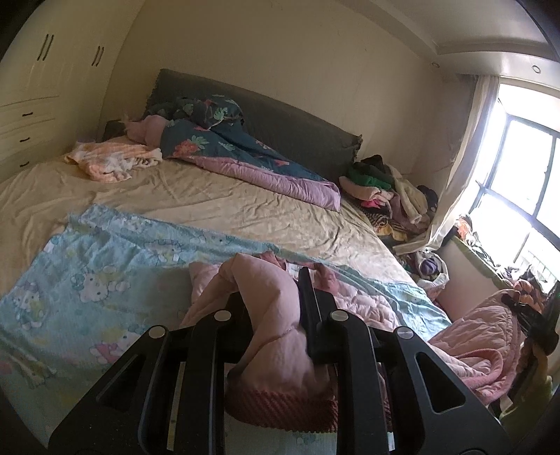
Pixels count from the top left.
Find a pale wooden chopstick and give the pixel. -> No pale wooden chopstick in view, so I can't say.
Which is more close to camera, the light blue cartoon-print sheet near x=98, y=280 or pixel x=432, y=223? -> The light blue cartoon-print sheet near x=98, y=280 sits closer.
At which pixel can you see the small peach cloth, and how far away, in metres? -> x=112, y=158, 0.7 m
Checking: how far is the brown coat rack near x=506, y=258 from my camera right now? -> No brown coat rack in view, so I can't say.
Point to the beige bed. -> x=210, y=200
